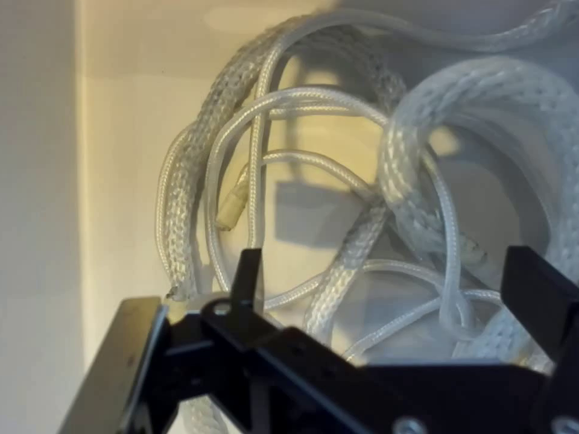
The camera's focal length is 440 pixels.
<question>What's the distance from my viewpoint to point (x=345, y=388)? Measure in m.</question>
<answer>about 0.079 metres</answer>
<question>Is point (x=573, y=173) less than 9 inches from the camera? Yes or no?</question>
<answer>yes</answer>
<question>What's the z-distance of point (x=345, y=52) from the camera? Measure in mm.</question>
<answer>about 210 millimetres</answer>
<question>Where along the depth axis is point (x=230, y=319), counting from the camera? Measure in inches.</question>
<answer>about 4.4 inches</answer>
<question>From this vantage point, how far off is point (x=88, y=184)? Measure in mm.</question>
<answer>about 271 millimetres</answer>
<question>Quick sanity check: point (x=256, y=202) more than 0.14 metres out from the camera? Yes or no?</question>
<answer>yes</answer>
